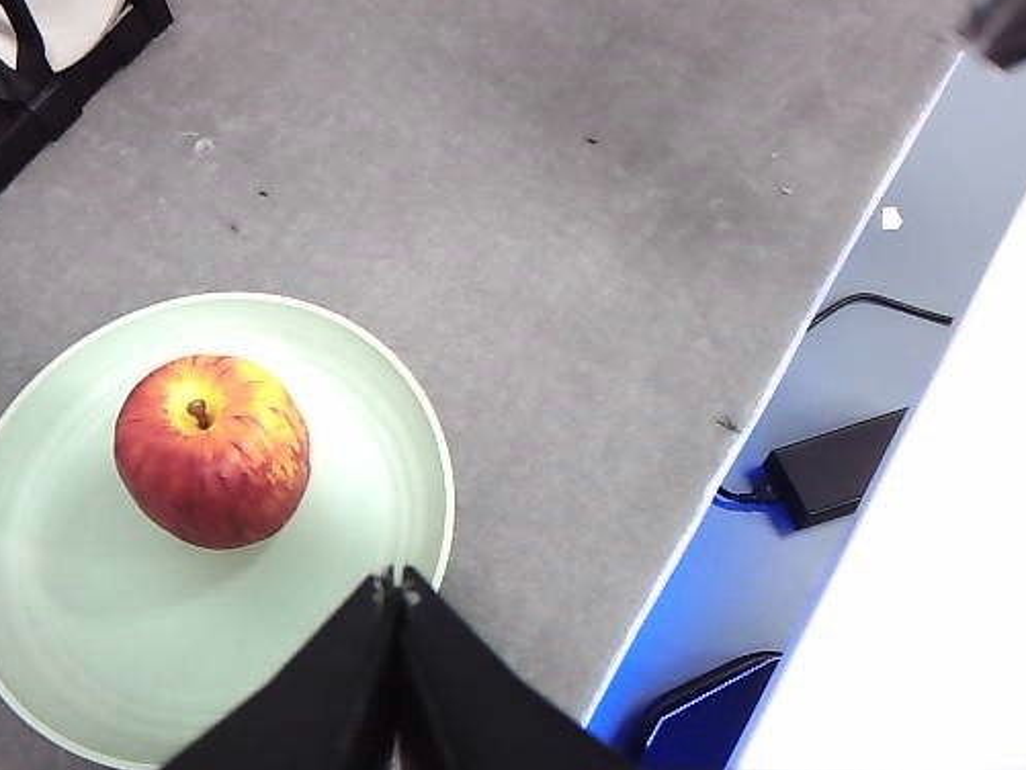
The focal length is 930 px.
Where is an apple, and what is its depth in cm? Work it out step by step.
Location: (211, 441)
Opposite edges: (115, 451), (308, 451)
Size in pixels = 308 - 115 = 193 px
True size ~ 6.9 cm
Depth = focal length * true size / size in pixels = 930 * 6.9 / 193 = 33.2 cm
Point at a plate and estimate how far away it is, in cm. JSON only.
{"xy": [121, 635], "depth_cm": 37.1}
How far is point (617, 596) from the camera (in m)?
0.36
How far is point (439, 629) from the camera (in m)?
0.11
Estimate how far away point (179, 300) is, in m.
0.42
